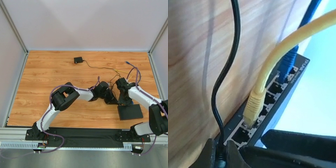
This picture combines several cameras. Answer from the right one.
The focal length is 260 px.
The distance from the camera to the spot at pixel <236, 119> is 18.8 centimetres.
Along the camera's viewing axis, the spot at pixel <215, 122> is 15.3 centimetres out.
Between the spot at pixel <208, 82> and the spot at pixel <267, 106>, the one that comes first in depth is the spot at pixel <208, 82>.
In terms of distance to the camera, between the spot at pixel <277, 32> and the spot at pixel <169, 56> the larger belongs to the spot at pixel <277, 32>.
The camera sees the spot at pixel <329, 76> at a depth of 53.1 centimetres.
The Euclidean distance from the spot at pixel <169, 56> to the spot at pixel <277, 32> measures 12.6 centimetres.
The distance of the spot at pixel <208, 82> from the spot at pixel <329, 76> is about 45.4 centimetres.
